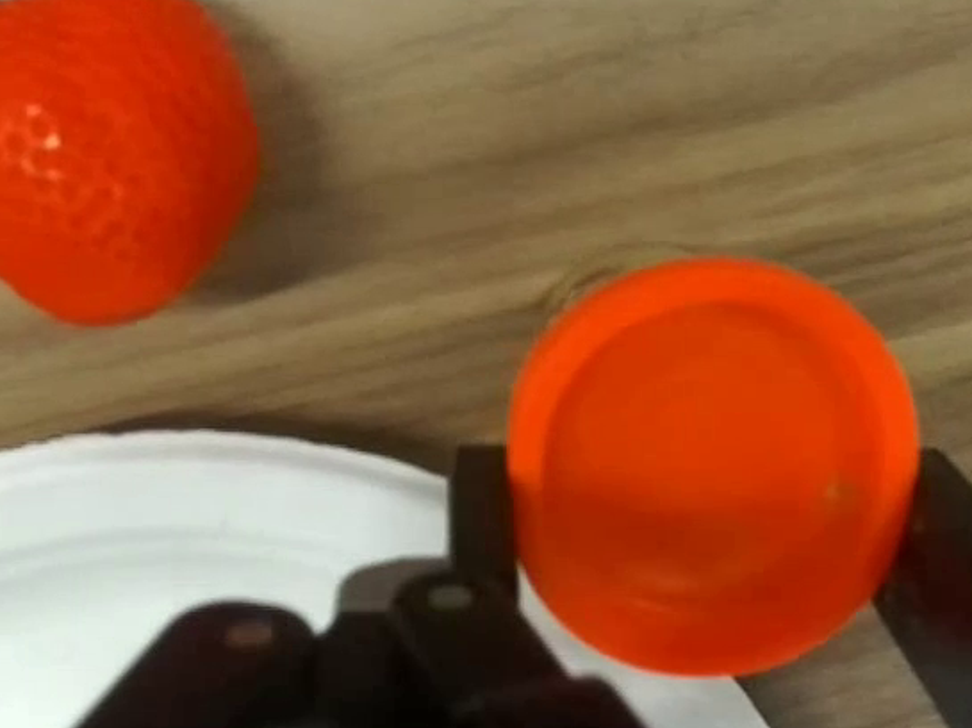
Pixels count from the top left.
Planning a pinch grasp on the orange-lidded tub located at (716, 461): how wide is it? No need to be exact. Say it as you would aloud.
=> Forty-nine millimetres
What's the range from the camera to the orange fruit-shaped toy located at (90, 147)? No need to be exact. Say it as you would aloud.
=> One hundred fifty-eight millimetres
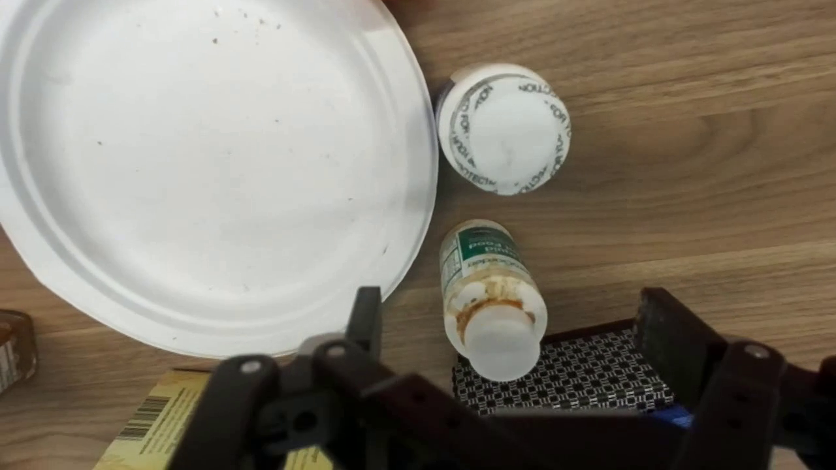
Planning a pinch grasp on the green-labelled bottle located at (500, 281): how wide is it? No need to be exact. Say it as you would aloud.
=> Forty millimetres
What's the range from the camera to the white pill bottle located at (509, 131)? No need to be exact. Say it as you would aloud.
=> One hundred fifty-eight millimetres
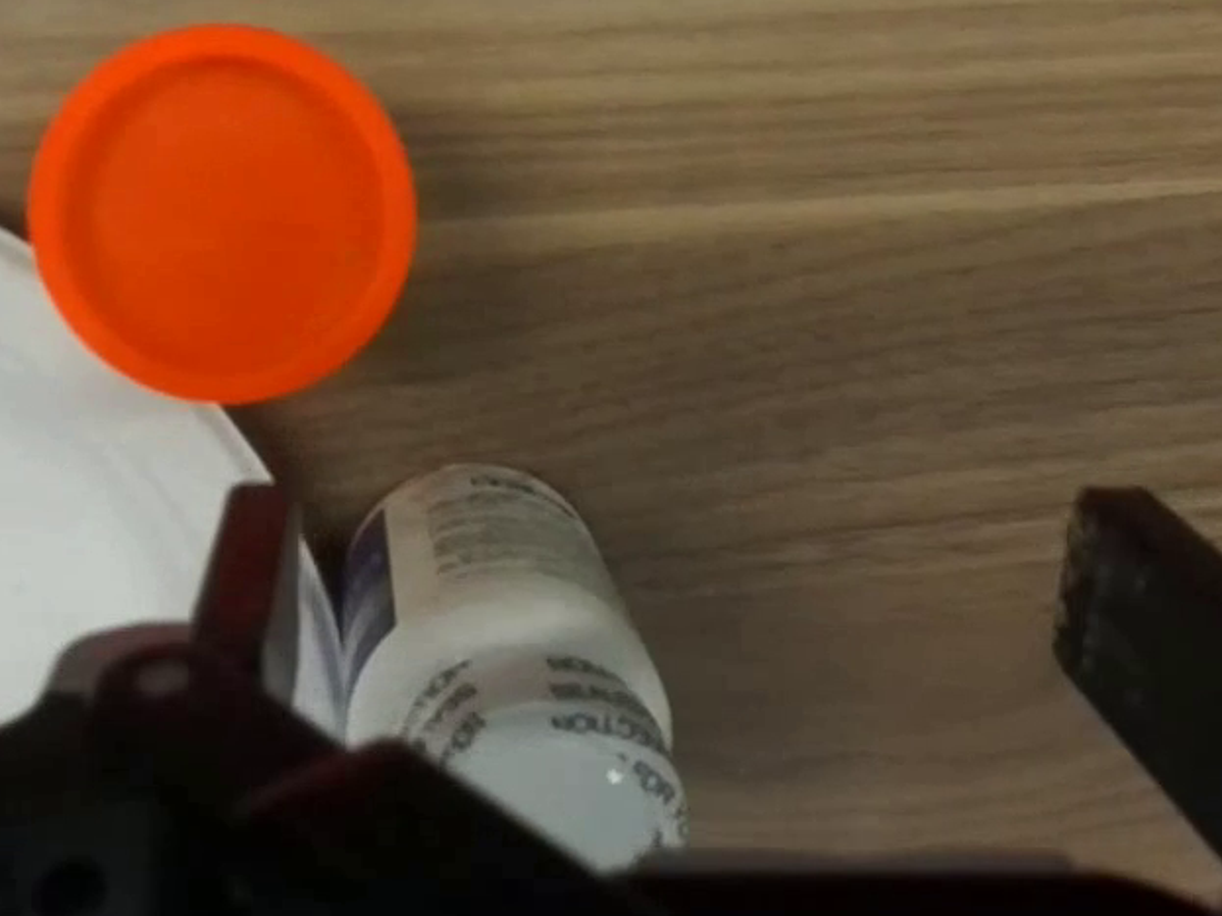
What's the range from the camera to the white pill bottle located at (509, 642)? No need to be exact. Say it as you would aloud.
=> One hundred ninety millimetres
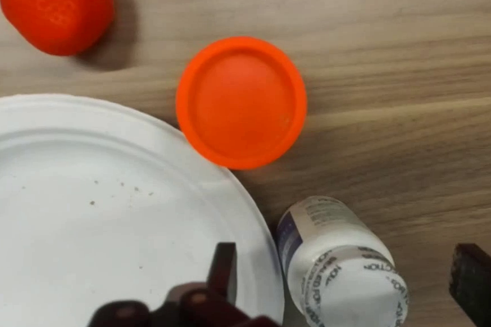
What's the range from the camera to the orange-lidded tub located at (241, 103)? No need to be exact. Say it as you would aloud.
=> One hundred sixty-four millimetres
